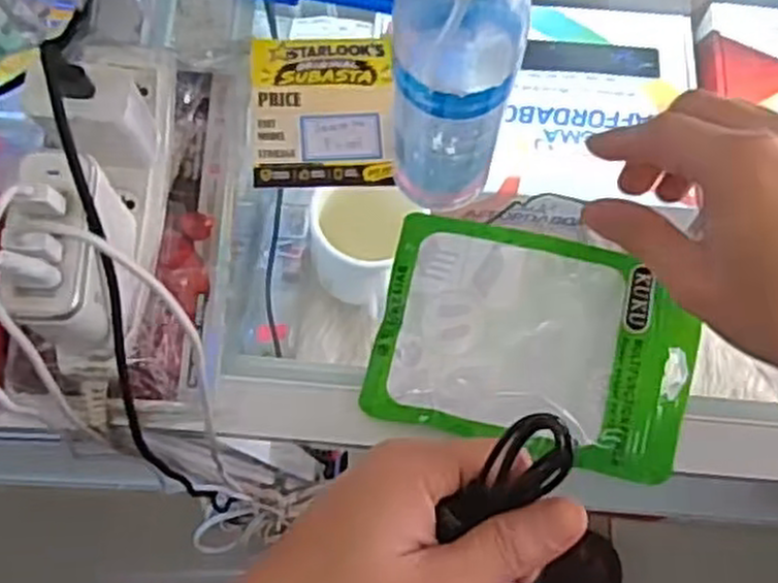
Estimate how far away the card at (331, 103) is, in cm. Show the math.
Endpoints: (321, 38), (321, 187)
Physical size ≈ 7.5 cm
Apparent size = 187 − 38 = 149 px
Focal length ≈ 800 px
Distance = focal length × physical size / apparent size = 800 × 7.5 / 149 = 40.3 cm
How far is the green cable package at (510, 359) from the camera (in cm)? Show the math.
Endpoints: (387, 290), (695, 366)
Physical size ≈ 14.6 cm
Apparent size = √((695 − 387)² + (366 − 290)²) = 317 px
Distance = focal length × physical size / apparent size = 800 × 14.6 / 317 = 36.8 cm
